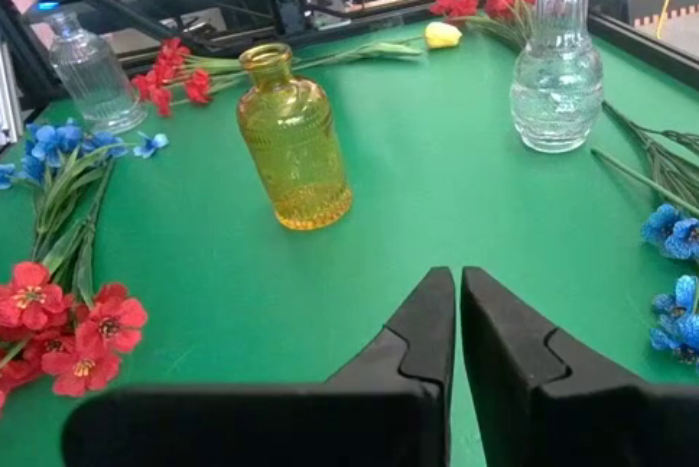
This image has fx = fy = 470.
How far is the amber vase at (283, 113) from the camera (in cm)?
32.7
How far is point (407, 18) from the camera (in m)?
0.705
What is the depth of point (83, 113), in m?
0.523
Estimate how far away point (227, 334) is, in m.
0.284
